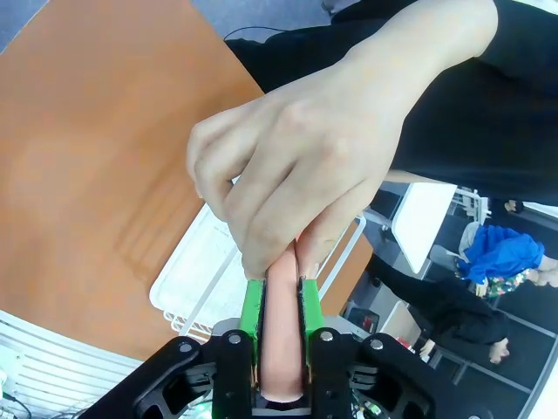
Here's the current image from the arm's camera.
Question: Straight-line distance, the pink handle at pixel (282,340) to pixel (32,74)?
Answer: 46.1cm

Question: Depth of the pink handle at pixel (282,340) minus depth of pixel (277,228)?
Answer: -4.6cm

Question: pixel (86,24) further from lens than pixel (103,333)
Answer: no

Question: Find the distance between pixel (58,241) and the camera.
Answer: 40.9cm

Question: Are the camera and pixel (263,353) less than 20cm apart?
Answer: yes

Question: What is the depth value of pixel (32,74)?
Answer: 31.0cm

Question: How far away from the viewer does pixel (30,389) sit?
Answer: 46.3cm

